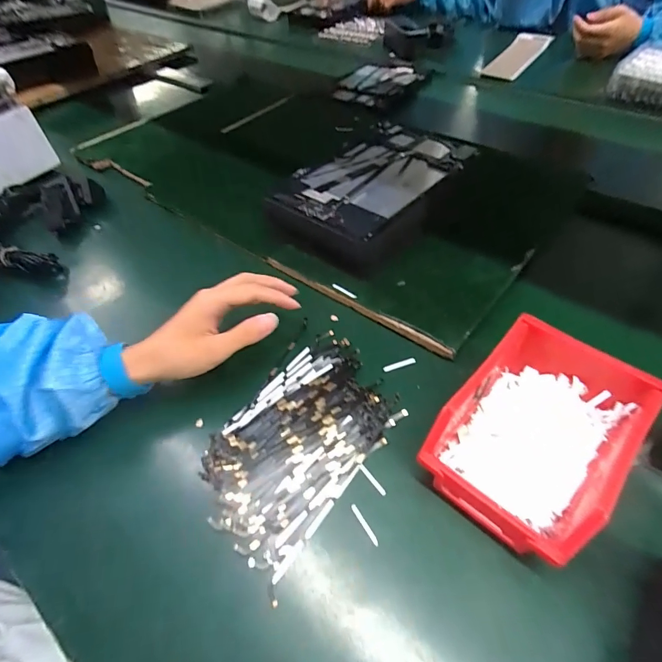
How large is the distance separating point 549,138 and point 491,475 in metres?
0.66

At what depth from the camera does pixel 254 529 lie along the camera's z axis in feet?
0.98

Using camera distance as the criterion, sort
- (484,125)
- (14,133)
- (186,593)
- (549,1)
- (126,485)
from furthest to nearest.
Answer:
(549,1) → (484,125) → (14,133) → (126,485) → (186,593)

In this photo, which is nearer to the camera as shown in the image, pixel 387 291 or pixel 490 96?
pixel 387 291

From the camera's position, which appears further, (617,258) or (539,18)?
(539,18)

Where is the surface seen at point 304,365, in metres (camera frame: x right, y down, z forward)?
(-0.025, 0.034, 0.393)

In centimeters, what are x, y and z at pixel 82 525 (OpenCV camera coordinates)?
(-19.2, 15.1, 30.8)

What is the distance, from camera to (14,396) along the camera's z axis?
0.30 meters

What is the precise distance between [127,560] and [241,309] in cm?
20.7

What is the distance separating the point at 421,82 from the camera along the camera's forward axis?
0.84 meters

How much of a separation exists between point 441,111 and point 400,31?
1.108 feet

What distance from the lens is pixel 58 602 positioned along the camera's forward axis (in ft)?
0.90

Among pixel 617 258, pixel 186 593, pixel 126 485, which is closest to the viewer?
pixel 186 593

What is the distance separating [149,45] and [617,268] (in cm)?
112.8

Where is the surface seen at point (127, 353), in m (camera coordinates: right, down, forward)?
(-0.166, 0.018, 0.331)

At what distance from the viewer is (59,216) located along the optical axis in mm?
525

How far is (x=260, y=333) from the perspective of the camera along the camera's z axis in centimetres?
34.9

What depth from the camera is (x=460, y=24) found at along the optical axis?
1146 mm

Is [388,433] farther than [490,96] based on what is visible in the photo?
No

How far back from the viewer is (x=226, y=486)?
315 millimetres

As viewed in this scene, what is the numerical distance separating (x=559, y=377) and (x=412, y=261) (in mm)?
192

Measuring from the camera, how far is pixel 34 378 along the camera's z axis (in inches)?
11.86

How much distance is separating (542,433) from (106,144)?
29.43 inches
